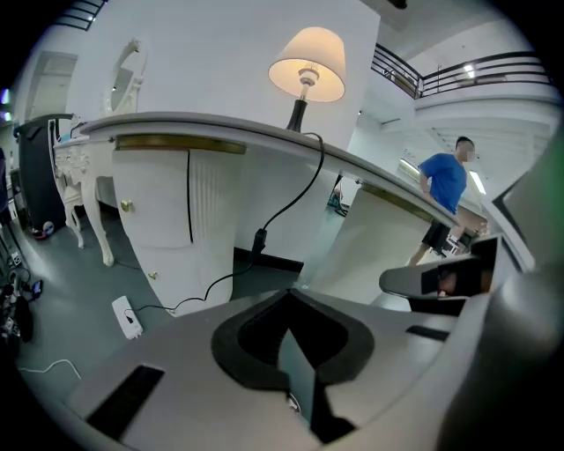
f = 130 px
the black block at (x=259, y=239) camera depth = 208 mm
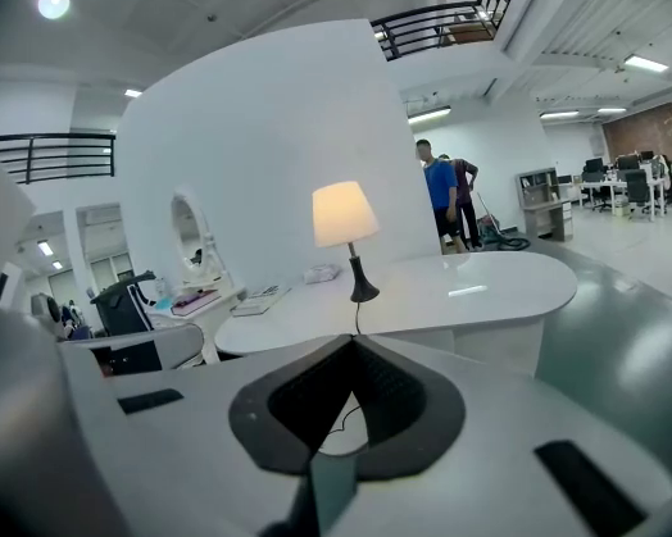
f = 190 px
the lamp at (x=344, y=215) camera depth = 509 mm
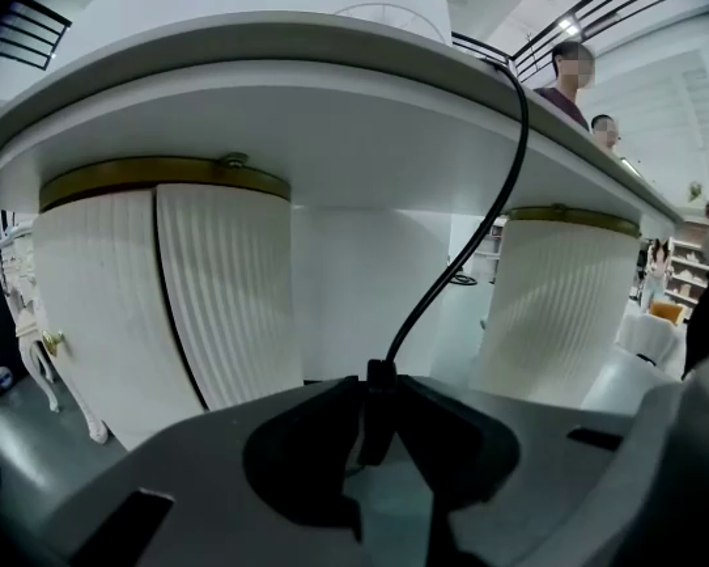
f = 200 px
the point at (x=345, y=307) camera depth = 647 mm
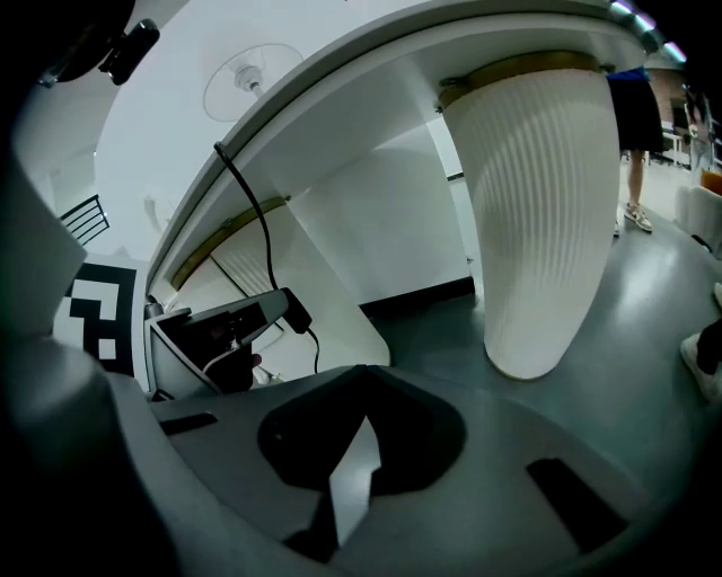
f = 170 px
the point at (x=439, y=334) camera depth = 689 mm
